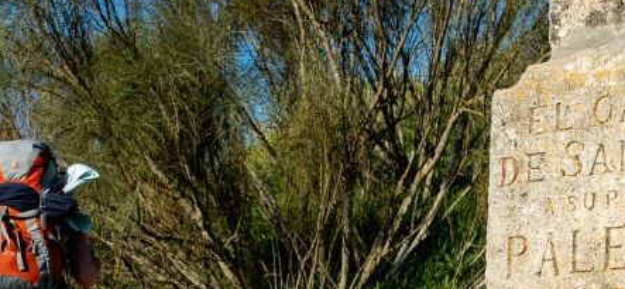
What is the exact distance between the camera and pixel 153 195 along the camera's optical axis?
437 inches

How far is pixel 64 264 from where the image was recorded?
5651 millimetres

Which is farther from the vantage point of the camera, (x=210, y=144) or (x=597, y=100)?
(x=210, y=144)

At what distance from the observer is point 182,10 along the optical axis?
1109cm

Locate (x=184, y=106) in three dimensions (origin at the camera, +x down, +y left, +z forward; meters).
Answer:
(-0.28, 0.93, 10.48)

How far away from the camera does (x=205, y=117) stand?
419 inches

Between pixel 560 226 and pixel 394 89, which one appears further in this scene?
pixel 394 89

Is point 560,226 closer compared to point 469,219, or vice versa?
point 560,226

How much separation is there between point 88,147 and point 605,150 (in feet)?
19.9

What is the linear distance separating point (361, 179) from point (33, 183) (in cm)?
606

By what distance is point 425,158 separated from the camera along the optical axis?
11.7 metres

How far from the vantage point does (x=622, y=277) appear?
510cm

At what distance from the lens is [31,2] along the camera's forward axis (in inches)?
420

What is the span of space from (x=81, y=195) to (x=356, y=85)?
90.1 inches

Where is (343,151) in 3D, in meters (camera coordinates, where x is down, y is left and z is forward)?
(0.05, -0.23, 10.85)

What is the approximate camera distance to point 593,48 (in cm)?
542

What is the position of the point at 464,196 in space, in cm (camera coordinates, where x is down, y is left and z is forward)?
(44, -126, 1217)

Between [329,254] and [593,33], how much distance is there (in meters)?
5.92

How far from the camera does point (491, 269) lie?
5464mm

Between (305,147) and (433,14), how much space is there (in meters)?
1.56

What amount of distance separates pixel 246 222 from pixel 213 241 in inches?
19.5
